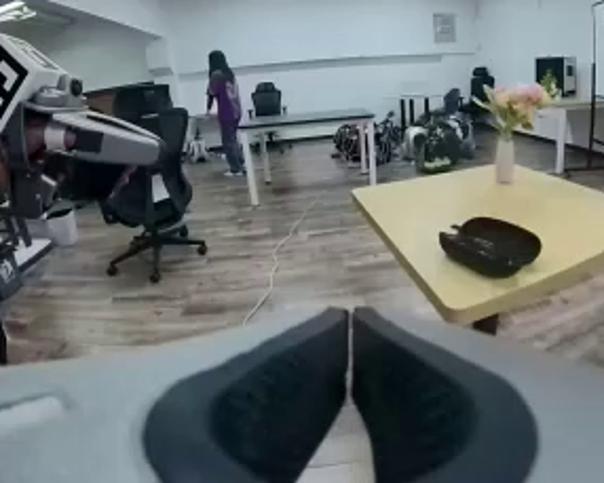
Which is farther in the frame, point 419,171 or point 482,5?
point 482,5

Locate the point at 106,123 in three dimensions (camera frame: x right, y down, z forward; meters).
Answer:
(-0.191, -0.102, 0.273)

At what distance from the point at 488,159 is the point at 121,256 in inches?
159.48

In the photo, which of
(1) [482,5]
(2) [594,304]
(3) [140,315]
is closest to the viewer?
(2) [594,304]

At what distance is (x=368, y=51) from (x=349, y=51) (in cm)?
36.0

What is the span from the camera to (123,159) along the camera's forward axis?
0.873ft

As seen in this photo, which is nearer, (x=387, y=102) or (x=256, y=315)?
(x=256, y=315)

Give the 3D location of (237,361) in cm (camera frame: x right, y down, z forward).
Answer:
(-1.7, 3.1, 8.4)

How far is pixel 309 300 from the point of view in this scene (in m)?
1.791

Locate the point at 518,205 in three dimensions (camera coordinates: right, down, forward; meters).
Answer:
(0.555, -0.068, 0.711)

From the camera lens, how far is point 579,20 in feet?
8.067

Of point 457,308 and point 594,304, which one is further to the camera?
point 594,304

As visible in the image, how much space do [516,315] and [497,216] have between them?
3.230 ft

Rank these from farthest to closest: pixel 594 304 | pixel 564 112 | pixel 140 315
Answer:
pixel 564 112 > pixel 140 315 > pixel 594 304

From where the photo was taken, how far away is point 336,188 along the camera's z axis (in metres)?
3.377

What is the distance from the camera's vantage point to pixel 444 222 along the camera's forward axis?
0.710m

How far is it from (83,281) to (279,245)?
1445 millimetres

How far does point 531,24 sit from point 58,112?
5773mm

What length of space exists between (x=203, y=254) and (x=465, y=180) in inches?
77.79

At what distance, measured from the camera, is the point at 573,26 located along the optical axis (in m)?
2.597

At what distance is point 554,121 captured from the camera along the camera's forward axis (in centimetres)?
347.2

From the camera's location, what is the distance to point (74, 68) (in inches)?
184.98

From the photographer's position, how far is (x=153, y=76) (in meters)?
5.214
